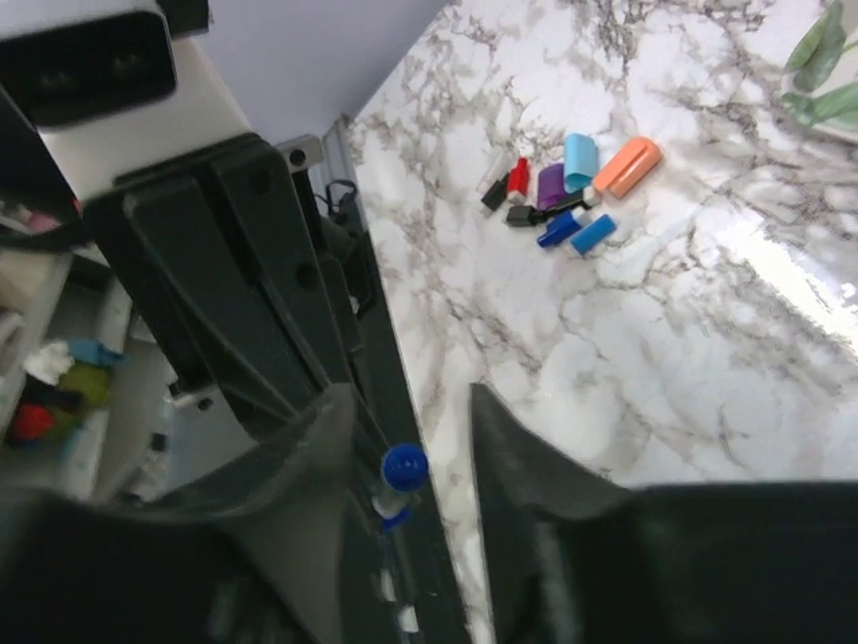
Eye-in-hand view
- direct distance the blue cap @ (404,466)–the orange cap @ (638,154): 30.5 cm.
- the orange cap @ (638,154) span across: 2.3 cm.
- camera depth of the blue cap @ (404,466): 10.9 cm.
